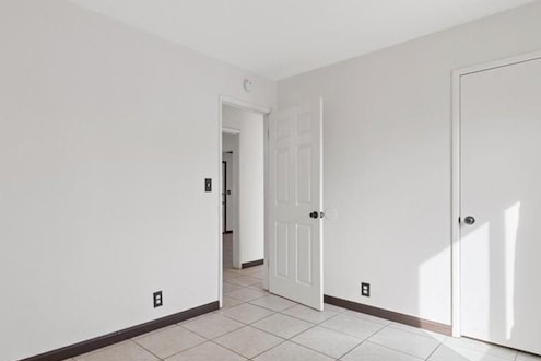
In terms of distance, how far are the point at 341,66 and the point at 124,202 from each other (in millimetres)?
2486

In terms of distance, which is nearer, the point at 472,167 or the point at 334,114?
the point at 472,167

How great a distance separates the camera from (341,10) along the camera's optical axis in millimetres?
2447

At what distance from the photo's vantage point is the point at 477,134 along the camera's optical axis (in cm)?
268

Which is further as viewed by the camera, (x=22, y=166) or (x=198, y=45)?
(x=198, y=45)

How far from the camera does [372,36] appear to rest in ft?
9.49

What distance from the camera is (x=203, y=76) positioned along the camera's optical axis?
3.12m

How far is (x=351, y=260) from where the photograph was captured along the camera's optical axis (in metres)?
3.34

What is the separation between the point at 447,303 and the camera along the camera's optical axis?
2797mm

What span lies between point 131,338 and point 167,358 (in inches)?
18.5

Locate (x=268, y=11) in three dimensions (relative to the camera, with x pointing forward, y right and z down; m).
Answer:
(2.42, -0.02, -1.25)

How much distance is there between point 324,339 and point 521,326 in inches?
54.3

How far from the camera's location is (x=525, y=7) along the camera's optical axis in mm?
2510

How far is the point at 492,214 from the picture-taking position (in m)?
2.62

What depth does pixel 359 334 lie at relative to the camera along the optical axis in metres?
2.77

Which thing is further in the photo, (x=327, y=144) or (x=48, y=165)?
(x=327, y=144)

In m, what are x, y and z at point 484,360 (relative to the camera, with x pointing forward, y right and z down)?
(2.40, 1.46, 1.24)

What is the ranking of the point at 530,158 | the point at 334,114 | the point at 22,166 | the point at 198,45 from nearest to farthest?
1. the point at 22,166
2. the point at 530,158
3. the point at 198,45
4. the point at 334,114

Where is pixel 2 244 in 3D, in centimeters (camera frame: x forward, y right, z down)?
(187, -165, 39)

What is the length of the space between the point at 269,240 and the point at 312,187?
90 centimetres

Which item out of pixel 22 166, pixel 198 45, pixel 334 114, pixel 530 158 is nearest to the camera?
pixel 22 166

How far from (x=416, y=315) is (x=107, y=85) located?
3.18m

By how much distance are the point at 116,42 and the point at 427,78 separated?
102 inches
